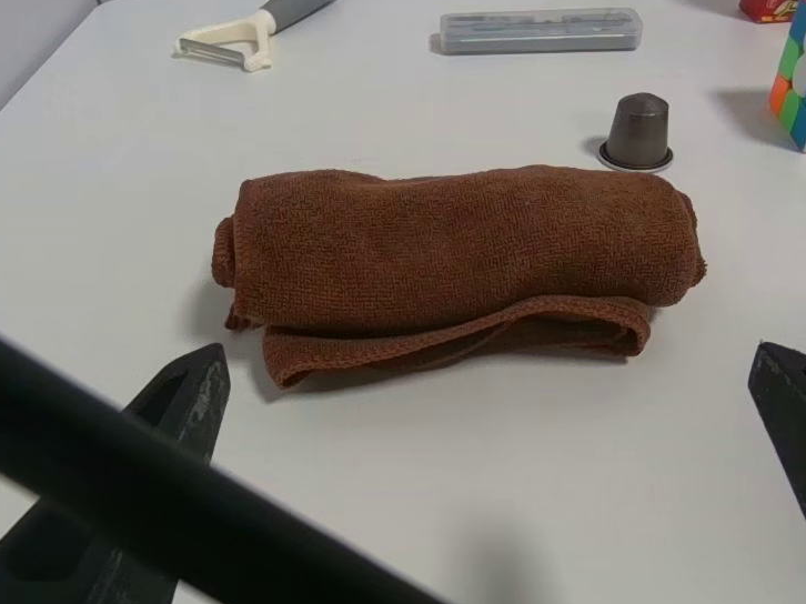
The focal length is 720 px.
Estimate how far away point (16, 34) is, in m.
0.443
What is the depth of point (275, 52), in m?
0.466
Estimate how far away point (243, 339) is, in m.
0.264
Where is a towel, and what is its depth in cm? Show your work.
Location: (454, 268)
Opposite edges: (450, 175), (467, 356)
Size in the image = sqrt((467 - 450)**2 + (356 - 175)**2) = 182 px
True size ~ 6.3 cm
Distance from the camera = focal length * true size / size in the image = 720 * 6.3 / 182 = 24.9 cm
